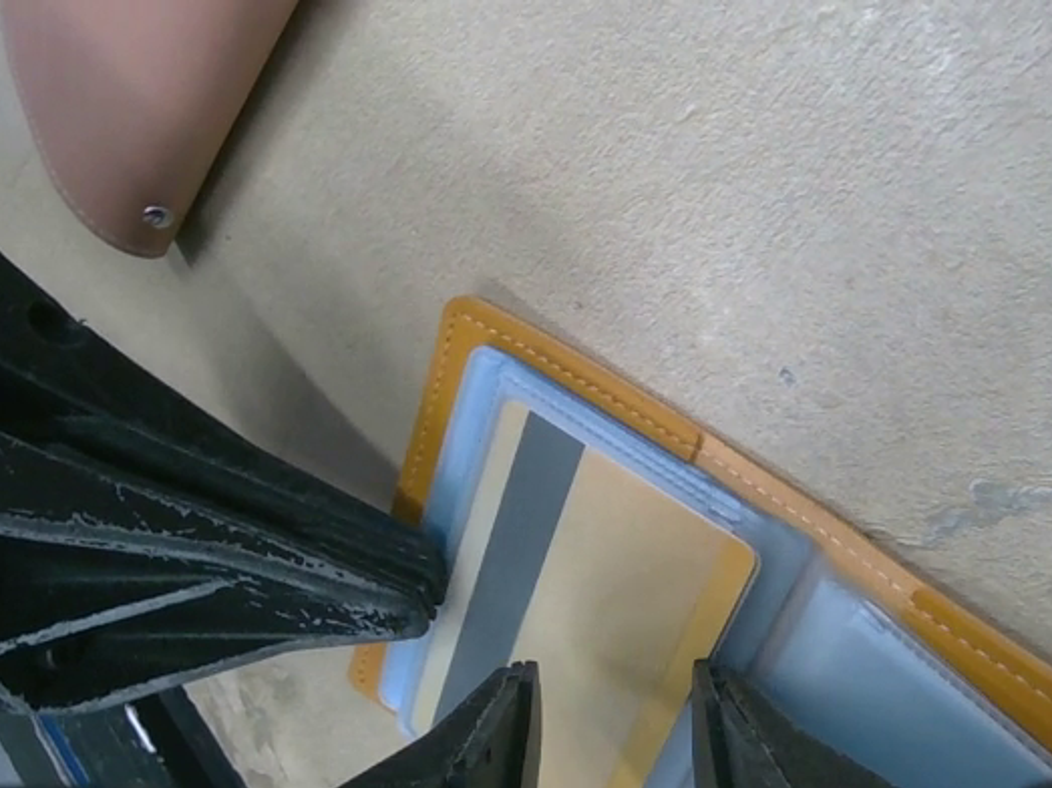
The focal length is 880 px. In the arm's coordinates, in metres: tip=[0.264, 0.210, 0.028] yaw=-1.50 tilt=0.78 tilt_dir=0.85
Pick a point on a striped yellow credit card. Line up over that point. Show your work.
Striped yellow credit card: pixel (602, 577)
Spot straight below the gripper: (666, 672)
Offset right in the picture ~ -0.014 m
Offset up in the picture ~ 0.015 m
Picture right, in the arm's axes = (cos(yaw), sin(yaw)) = (cos(-1.50), sin(-1.50)) = (0.071, -0.997)
Picture up, in the arm's axes = (-sin(yaw), cos(yaw)) = (0.997, 0.071)
Move = offset right * picture right + offset up * picture up = -0.014 * (0.071, -0.997) + 0.015 * (0.997, 0.071) = (0.014, 0.015) m
New position = tip + move = (0.264, 0.210) + (0.014, 0.015) = (0.278, 0.225) m
Length of the move = sqrt(0.014**2 + 0.015**2) = 0.021 m
Lined up before moving (within 0.02 m)? 0.021 >= 0.02, so no
